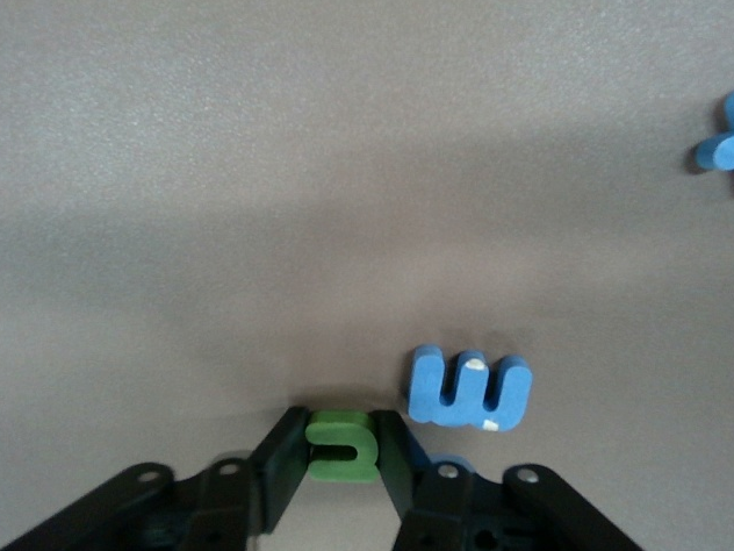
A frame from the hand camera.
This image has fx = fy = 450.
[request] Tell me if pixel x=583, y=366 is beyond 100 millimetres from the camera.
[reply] Yes
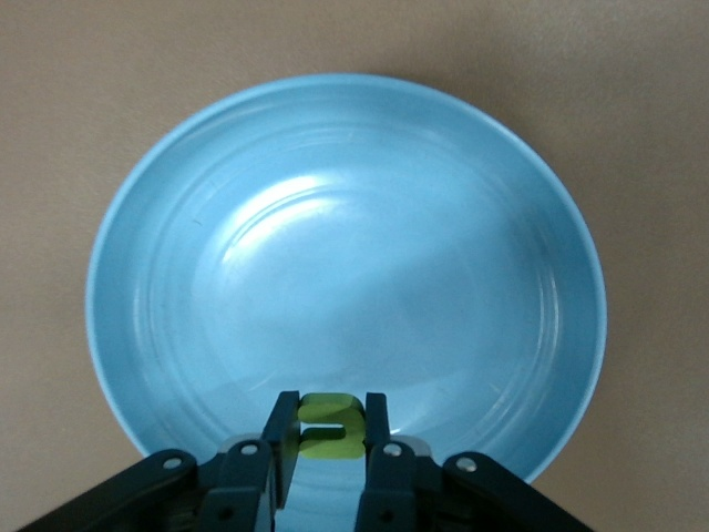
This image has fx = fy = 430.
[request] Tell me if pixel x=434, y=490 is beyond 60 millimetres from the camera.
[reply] Yes
